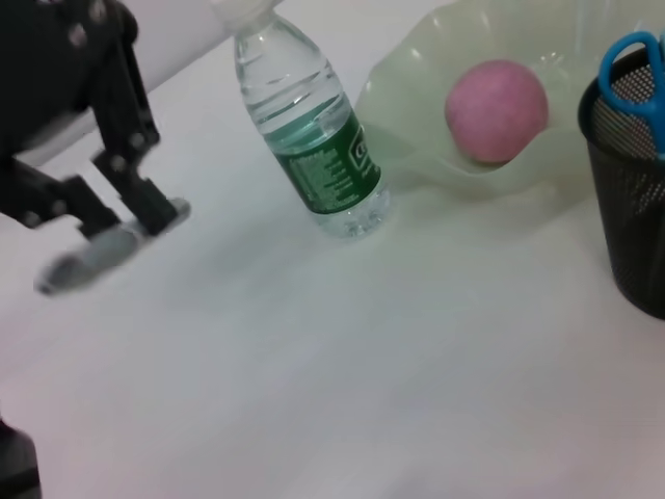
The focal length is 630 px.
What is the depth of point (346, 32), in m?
0.680
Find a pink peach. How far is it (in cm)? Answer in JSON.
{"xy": [496, 110], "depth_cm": 39.1}
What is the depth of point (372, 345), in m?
0.368
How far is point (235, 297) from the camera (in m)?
0.450
